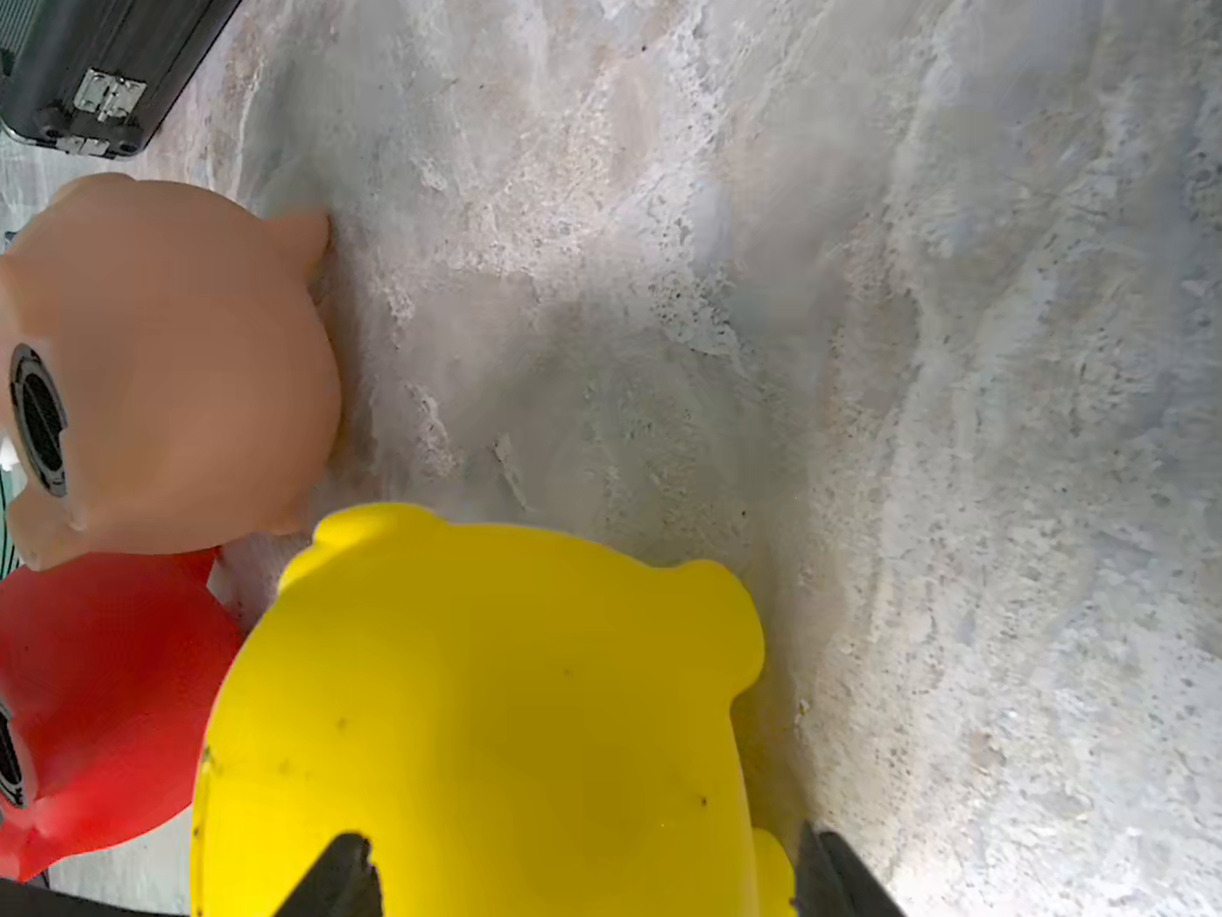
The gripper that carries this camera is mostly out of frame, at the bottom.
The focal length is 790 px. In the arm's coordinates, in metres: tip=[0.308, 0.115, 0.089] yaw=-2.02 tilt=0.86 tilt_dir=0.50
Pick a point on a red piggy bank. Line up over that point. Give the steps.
Red piggy bank: pixel (92, 707)
Where the gripper would land: (867, 698)
Error right in the image ≈ -0.263 m
Error up in the image ≈ -0.049 m
Image right, in the arm's axes = (cos(yaw), sin(yaw)) = (cos(-2.02), sin(-2.02)) = (-0.434, -0.901)
Image up, in the arm's axes = (-sin(yaw), cos(yaw)) = (0.901, -0.434)
Move = error right * image right + error up * image up = -0.263 * (-0.434, -0.901) + (-0.049) * (0.901, -0.434) = (0.070, 0.258) m
New position = tip + move = (0.308, 0.115) + (0.070, 0.258) = (0.378, 0.373) m
Length of the move = sqrt(0.070^2 + 0.258^2) = 0.267 m
Lined up before the move (within 0.02 m)? 0.267 >= 0.02, so no
